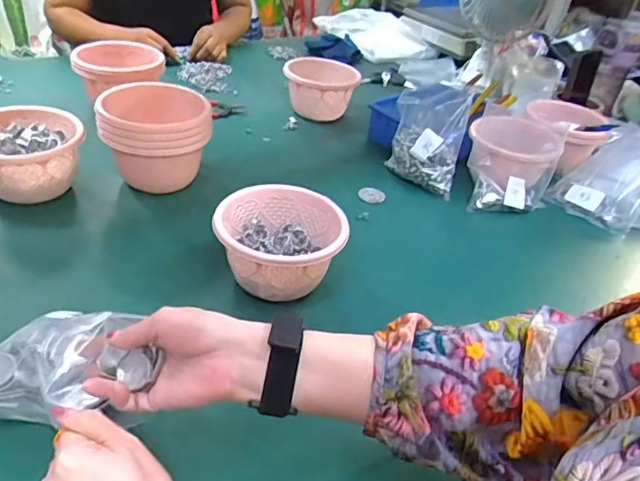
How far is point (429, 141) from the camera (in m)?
0.825
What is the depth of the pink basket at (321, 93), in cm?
108.4
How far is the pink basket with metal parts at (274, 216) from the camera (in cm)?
61.8
